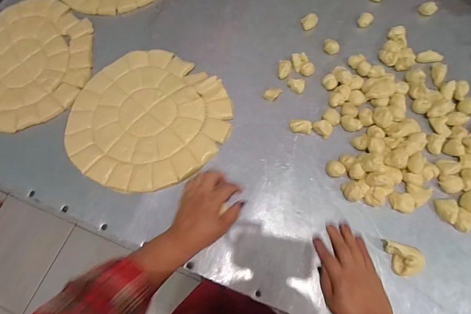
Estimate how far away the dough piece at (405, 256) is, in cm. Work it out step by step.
Edge pixels: (381, 240), (423, 267)
Real size ≈ 7.5 cm
Size in the image = sqrt((423 - 381)^2 + (267 - 240)^2) = 50 px
Focal length ≈ 300 px
Distance = focal length * real size / size in the image = 300 * 7.5 / 50 = 45.0 cm
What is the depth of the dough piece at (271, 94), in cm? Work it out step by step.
Edge pixels: (262, 94), (280, 94)
Real size ≈ 3.6 cm
Size in the image = 280 - 262 = 18 px
Distance = focal length * real size / size in the image = 300 * 3.6 / 18 = 60.0 cm
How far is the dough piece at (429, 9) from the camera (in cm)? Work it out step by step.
Edge pixels: (417, 9), (438, 9)
Real size ≈ 4.5 cm
Size in the image = 438 - 417 = 21 px
Distance = focal length * real size / size in the image = 300 * 4.5 / 21 = 64.3 cm
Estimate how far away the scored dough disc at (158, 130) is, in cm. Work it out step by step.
Edge pixels: (67, 118), (233, 117)
Real size ≈ 31.9 cm
Size in the image = sqrt((233 - 67)^2 + (118 - 117)^2) = 166 px
Distance = focal length * real size / size in the image = 300 * 31.9 / 166 = 57.7 cm
